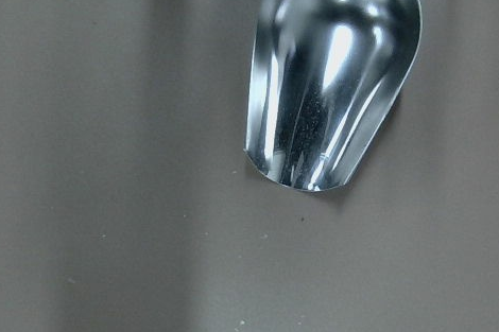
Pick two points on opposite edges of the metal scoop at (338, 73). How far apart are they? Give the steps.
Actual size ≈ 9.3 cm
Opposite edges: (253, 63), (403, 82)
Size in pixels = √((403 − 253)² + (82 − 63)²) = 151 px
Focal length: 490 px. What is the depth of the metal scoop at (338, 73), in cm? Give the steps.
Depth = focal length × actual size / size in pixels = 490 × 9.3 / 151 = 30.2 cm
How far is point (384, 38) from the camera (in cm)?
29.2
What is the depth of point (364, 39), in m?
0.29
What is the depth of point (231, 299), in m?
0.33
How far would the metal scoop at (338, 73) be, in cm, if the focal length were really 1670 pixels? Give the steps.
Depth = focal length × actual size / size in pixels = 1670 × 9.3 / 151 = 102.9 cm
